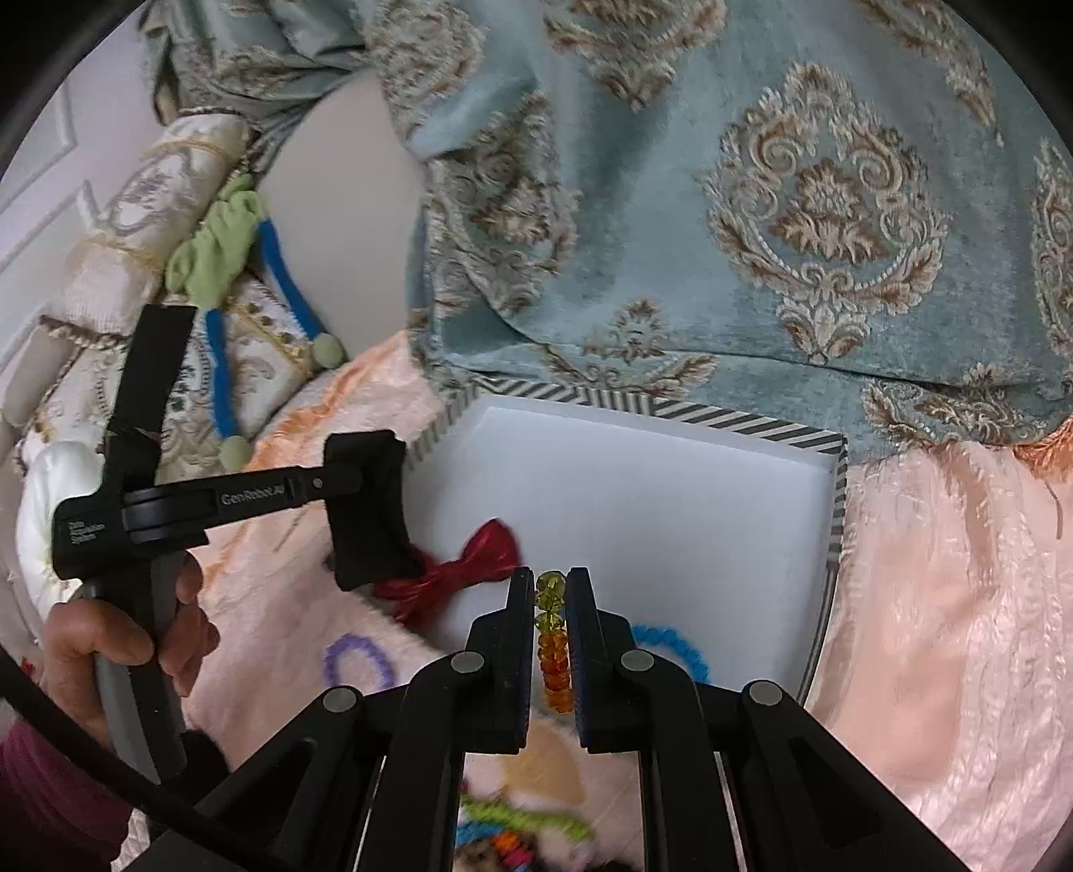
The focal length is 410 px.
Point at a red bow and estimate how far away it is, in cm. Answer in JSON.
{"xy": [463, 564], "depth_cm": 27.6}
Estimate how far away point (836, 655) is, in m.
0.162
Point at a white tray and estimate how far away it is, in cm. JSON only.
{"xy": [644, 483], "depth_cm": 29.5}
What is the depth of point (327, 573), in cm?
32.1
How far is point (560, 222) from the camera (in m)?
0.336
